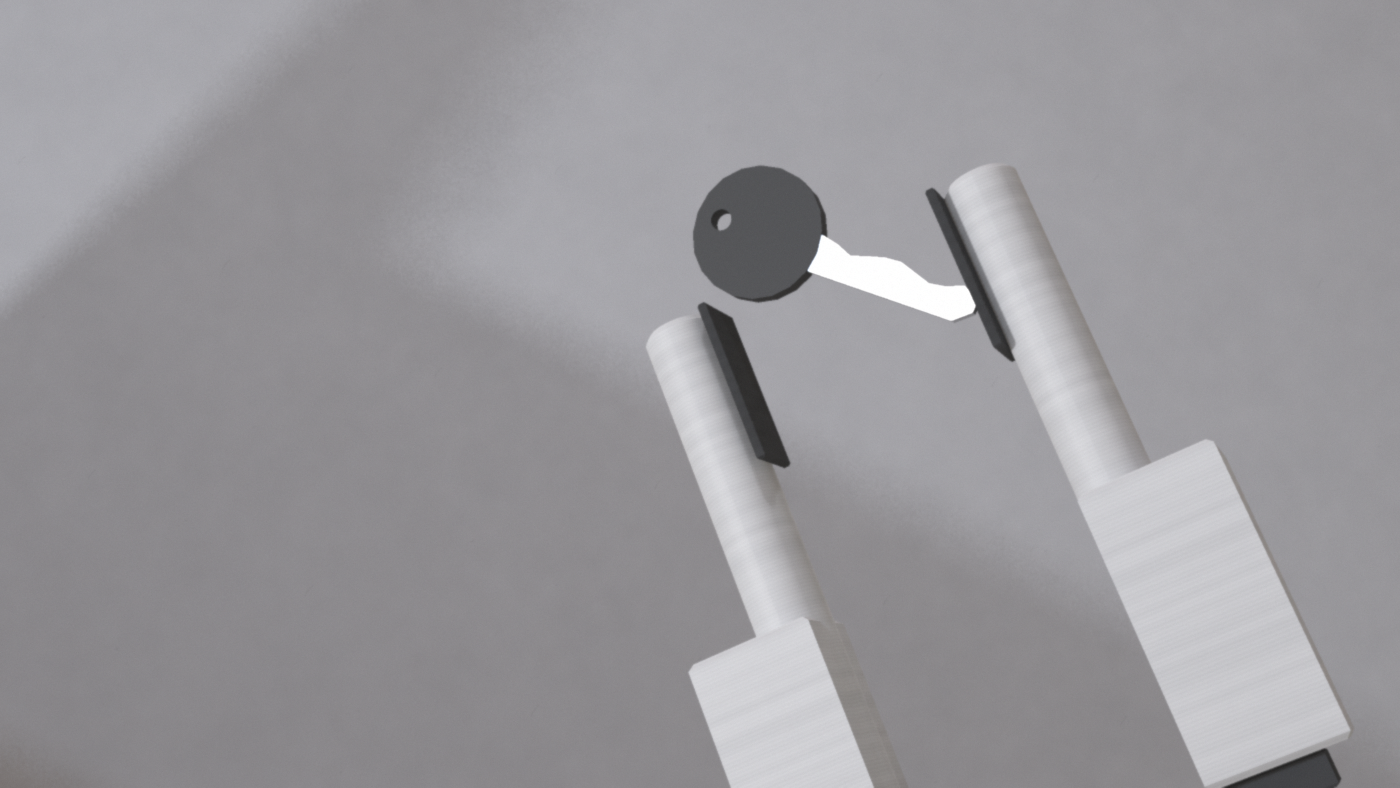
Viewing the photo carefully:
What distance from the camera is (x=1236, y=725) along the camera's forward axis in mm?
280

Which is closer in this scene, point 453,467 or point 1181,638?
point 1181,638

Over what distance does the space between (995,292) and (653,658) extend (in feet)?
3.36

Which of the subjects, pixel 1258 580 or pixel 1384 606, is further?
pixel 1384 606

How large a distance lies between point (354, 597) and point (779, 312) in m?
0.38

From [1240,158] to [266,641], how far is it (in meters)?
0.83

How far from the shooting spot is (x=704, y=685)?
0.31 metres

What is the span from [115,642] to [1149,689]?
0.75m

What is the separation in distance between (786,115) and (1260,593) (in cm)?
118.2

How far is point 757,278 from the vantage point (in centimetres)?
33.0

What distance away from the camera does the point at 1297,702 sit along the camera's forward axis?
0.28 meters

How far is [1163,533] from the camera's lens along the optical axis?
289 mm

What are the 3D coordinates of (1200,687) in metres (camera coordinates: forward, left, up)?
(0.283, -0.078, -0.046)

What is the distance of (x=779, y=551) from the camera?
0.32 metres

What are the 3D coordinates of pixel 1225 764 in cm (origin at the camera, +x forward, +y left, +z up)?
(28.0, -8.1, -5.7)

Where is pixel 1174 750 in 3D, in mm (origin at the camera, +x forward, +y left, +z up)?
(1292, -338, -254)

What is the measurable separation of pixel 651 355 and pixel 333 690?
3.370 feet

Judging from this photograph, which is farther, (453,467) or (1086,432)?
(453,467)

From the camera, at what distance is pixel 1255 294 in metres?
1.39

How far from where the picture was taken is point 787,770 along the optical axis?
305mm

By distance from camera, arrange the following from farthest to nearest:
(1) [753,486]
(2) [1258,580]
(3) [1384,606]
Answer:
(3) [1384,606] > (1) [753,486] > (2) [1258,580]

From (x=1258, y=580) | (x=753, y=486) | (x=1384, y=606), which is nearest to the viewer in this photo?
(x=1258, y=580)

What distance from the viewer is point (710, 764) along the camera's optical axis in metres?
1.29
